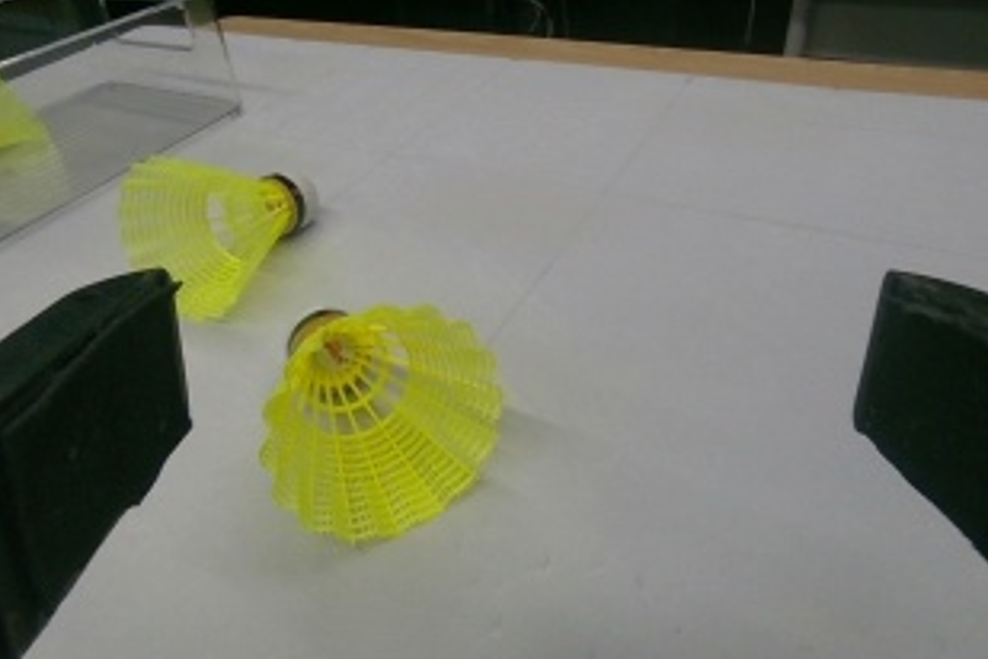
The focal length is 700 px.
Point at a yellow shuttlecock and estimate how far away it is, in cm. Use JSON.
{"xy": [385, 401], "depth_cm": 21.1}
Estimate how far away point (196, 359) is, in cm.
24.9
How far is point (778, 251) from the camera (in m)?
0.268
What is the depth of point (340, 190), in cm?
34.3
